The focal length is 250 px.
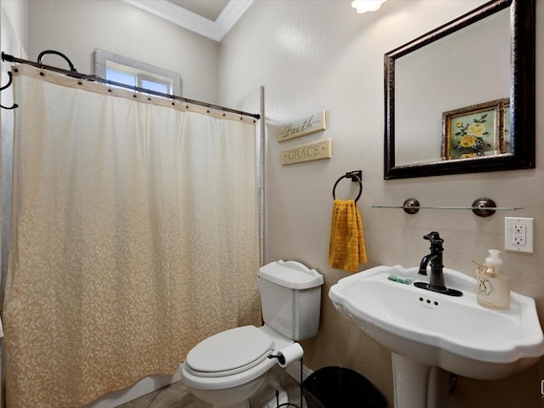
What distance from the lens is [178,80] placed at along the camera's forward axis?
2.35 metres

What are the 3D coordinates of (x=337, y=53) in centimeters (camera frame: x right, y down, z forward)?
(37, -85, 142)

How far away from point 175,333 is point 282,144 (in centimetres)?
146

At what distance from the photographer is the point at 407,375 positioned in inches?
34.5

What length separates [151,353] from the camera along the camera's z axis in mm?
1557

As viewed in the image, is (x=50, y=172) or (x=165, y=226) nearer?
(x=50, y=172)

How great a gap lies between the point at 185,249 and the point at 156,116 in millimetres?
871

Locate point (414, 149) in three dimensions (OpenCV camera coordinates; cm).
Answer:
(62, -24, 110)

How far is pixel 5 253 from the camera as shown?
124 centimetres

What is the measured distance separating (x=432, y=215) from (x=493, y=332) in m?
0.44

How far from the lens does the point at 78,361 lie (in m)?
1.34

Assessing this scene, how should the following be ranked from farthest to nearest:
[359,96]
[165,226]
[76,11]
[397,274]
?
[76,11]
[165,226]
[359,96]
[397,274]

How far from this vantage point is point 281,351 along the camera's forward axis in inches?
48.3

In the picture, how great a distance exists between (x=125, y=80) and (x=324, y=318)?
7.92ft

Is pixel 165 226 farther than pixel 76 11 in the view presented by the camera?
No

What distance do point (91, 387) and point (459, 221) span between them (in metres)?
1.99

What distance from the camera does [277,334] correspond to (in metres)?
1.52

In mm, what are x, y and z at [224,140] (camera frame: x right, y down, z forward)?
(-350, -460, 1834)

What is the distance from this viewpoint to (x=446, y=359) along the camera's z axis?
25.7 inches

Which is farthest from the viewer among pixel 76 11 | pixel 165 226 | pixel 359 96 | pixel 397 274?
pixel 76 11

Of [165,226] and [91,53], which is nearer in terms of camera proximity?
[165,226]

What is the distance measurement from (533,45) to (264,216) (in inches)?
64.3

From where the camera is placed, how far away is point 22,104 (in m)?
1.20
